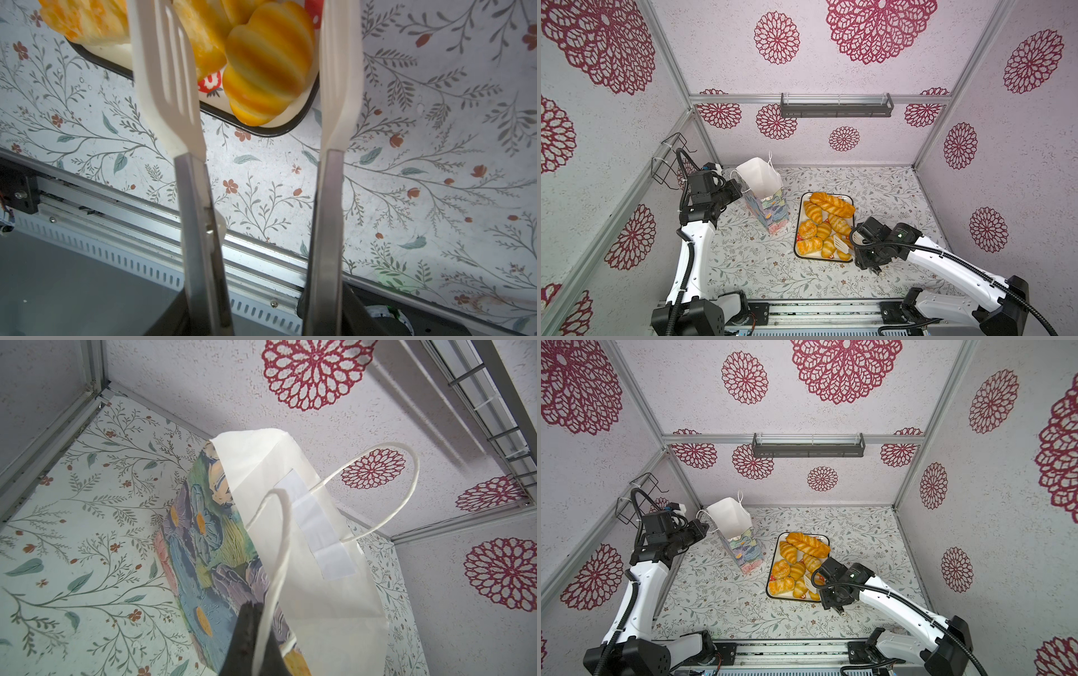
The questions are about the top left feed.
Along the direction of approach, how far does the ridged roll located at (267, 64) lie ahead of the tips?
8.6 centimeters
